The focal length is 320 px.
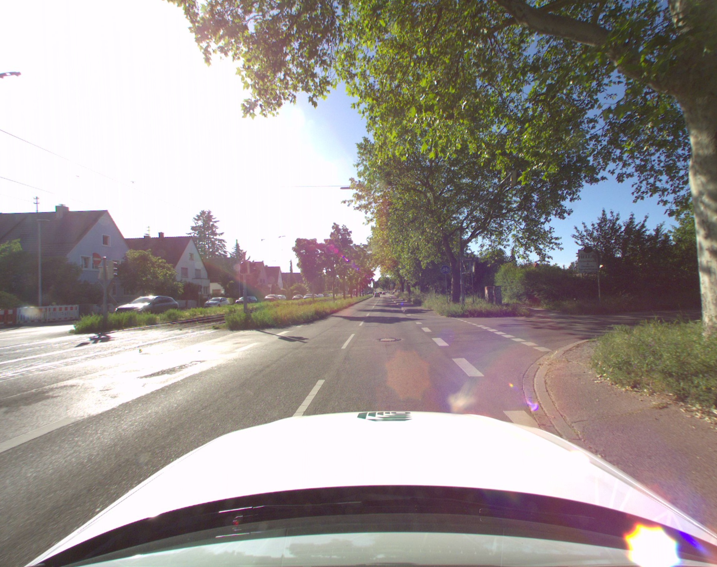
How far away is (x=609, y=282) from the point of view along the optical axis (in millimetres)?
16845

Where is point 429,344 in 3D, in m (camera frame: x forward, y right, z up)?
(8.78, 1.97, -1.64)

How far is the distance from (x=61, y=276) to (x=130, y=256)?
8.49 metres

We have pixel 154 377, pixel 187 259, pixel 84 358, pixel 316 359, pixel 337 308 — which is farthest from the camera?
pixel 187 259

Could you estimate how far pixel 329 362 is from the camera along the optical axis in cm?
691

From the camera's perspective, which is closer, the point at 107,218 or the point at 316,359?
the point at 316,359

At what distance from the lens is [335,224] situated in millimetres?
44689

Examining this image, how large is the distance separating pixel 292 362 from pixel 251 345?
9.84ft

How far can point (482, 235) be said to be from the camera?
20.2 metres

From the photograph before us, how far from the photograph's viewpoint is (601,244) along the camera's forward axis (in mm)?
17730

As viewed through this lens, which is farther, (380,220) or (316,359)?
(380,220)

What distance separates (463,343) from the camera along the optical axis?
28.2 feet

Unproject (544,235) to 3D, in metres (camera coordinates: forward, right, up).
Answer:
(22.03, 13.15, 3.29)

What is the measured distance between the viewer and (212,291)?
210 ft

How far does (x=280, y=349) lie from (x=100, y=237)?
3896cm

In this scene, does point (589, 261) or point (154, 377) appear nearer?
point (154, 377)

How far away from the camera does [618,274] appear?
16757 millimetres

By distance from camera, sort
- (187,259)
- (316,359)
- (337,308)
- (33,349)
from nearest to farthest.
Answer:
(316,359)
(33,349)
(337,308)
(187,259)

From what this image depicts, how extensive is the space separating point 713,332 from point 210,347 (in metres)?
10.6

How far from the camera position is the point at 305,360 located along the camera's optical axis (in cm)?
727

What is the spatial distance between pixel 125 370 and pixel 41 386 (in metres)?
1.28

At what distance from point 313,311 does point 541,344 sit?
13196 mm

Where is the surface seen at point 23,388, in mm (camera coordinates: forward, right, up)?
(5672, -5454, -1703)
